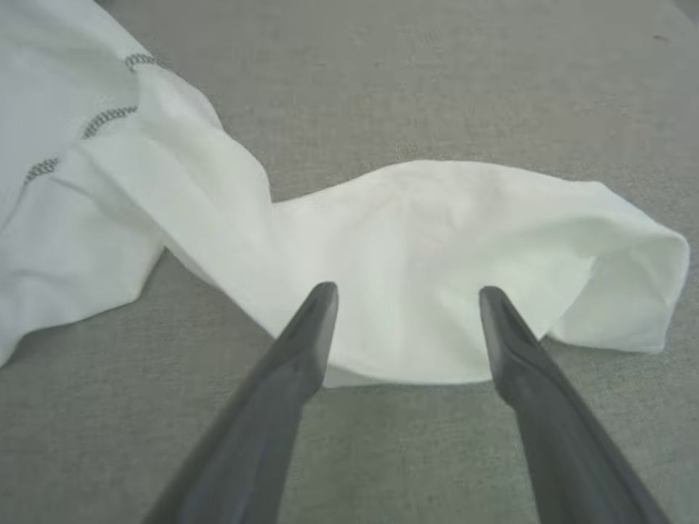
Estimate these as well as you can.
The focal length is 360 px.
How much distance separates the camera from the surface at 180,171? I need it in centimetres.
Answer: 13.3
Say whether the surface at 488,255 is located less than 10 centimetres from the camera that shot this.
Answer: No.
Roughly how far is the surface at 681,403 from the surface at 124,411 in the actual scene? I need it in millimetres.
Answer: 238
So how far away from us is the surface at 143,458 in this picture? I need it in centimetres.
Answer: 14.7
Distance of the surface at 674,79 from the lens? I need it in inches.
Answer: 8.6
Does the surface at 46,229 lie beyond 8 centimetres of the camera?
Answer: Yes.
